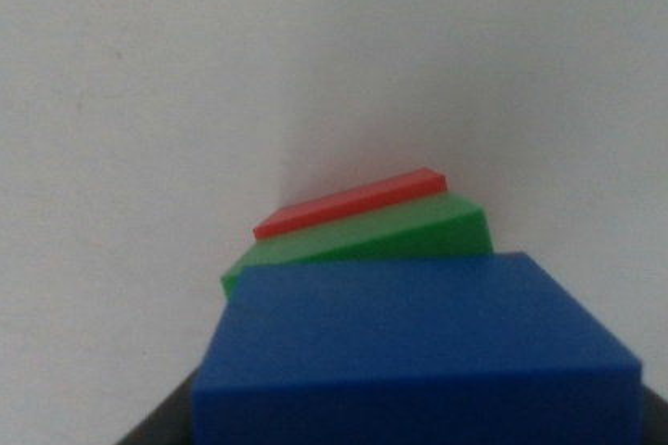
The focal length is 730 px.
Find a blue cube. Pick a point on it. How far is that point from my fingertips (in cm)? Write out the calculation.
Where the fingertips would meet: pixel (416, 401), depth: about 11.9 cm
Blue cube: pixel (418, 378), depth: about 9.7 cm
Ahead = object depth - fingertip depth = 9.7 - 11.9 = -2.2 cm
Right of the fingertips: about 0.0 cm
Down from the fingertips: about -0.8 cm
Total distance = sqrt(ahead^2 + right^2 + down^2) = sqrt((-2.2)^2 + 0.0^2 + (-0.8)^2) = 2.3 cm
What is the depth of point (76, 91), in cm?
22.9
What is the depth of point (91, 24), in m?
0.228
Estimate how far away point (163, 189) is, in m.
0.232
